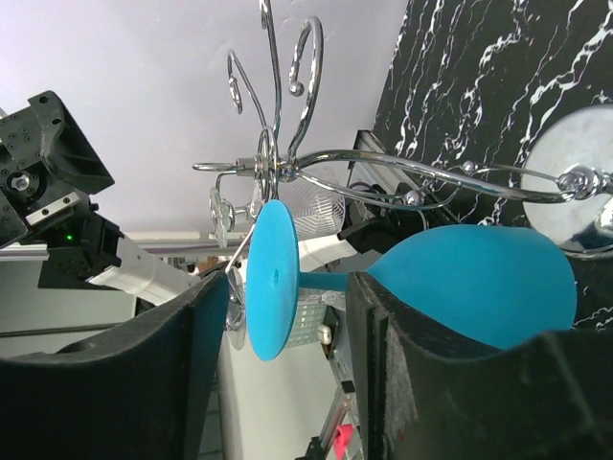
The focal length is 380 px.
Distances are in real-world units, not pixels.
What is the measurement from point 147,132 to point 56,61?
17.5cm

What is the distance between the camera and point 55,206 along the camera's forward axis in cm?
33.9

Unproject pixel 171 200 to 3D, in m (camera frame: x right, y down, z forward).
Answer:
(-0.294, -0.071, 0.818)

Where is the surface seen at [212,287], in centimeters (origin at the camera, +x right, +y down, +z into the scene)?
(-2.9, 1.7, 11.7)

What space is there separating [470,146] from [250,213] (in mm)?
338

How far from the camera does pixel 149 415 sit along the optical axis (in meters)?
0.06

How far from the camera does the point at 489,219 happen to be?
1.578 ft

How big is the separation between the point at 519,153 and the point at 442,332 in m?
0.43

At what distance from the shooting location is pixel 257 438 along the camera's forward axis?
1996 millimetres

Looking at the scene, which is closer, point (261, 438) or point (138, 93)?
point (138, 93)

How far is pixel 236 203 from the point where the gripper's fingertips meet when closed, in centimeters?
73.2

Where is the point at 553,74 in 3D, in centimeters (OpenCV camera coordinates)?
(26.2, -16.9, 39.7)

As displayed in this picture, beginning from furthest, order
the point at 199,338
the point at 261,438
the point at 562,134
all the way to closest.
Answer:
the point at 261,438 → the point at 562,134 → the point at 199,338

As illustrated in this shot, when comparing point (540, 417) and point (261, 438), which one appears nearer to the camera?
point (540, 417)

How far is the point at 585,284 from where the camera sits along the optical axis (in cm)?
36.4

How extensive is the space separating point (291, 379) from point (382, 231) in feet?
6.46

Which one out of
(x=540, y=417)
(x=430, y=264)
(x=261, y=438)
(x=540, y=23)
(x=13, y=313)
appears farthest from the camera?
(x=13, y=313)

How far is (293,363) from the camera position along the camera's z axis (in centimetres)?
237.1

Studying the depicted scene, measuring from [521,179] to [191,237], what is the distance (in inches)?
27.14

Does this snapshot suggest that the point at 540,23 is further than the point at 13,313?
No

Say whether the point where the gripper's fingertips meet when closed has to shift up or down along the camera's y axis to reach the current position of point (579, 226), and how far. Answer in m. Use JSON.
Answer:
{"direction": "up", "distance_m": 0.023}

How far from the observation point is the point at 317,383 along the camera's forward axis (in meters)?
2.32

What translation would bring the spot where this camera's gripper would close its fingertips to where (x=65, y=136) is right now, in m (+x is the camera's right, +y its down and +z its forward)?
(-0.200, -0.100, 0.171)

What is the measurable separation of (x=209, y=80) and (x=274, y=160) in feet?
1.75

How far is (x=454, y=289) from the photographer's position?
0.19 m

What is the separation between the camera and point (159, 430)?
0.06m

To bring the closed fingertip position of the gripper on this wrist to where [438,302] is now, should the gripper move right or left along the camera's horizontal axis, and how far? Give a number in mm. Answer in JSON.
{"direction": "right", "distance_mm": 73}
